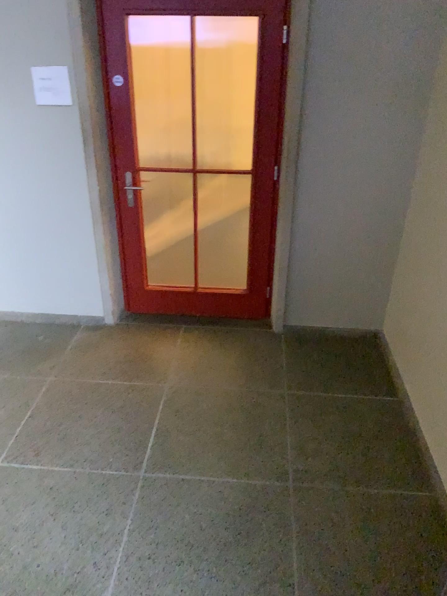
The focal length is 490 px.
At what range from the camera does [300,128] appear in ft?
9.39

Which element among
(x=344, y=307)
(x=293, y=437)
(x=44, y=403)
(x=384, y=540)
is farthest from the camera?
(x=344, y=307)

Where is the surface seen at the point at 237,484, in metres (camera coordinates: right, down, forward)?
(0.07, 0.92, 2.36)

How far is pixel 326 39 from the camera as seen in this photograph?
2660 millimetres

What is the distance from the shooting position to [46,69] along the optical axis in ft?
9.29

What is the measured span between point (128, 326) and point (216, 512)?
1.69m

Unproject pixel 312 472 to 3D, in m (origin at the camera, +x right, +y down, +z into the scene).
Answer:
(0.44, 0.89, 2.43)

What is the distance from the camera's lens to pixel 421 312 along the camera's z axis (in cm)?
262

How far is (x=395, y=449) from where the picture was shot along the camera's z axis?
8.40ft

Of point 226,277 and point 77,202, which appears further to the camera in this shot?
point 226,277

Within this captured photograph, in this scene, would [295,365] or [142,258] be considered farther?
[142,258]

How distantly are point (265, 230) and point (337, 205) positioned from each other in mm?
529

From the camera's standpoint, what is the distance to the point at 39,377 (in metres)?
3.05

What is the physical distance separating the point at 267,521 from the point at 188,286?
1.83 m

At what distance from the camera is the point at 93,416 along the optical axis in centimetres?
275

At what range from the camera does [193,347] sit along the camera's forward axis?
3.38 m

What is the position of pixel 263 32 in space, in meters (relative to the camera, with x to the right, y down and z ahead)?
(0.23, -1.47, 2.80)

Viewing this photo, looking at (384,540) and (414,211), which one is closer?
(384,540)

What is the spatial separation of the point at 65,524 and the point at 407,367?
1965 mm

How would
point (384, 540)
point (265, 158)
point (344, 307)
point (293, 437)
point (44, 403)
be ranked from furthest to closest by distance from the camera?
point (344, 307) → point (265, 158) → point (44, 403) → point (293, 437) → point (384, 540)

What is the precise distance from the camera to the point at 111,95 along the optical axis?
9.87ft

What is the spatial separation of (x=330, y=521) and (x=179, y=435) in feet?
2.89

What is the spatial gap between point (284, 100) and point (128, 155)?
107cm
